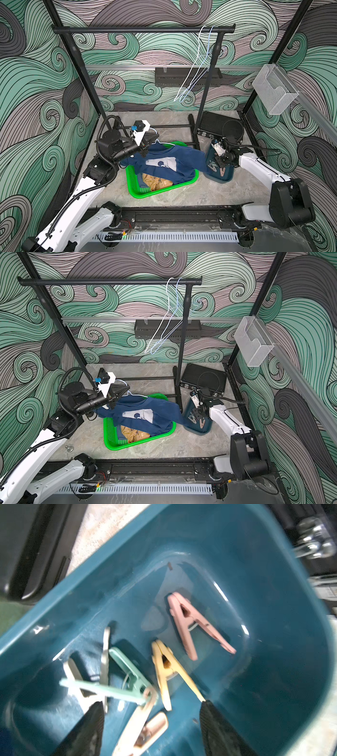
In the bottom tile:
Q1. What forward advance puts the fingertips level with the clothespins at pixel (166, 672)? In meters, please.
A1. 0.047m

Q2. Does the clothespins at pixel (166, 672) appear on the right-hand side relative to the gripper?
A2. yes

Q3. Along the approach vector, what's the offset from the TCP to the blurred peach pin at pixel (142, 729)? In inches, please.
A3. 1.1in

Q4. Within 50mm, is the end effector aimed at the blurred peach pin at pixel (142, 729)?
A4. no

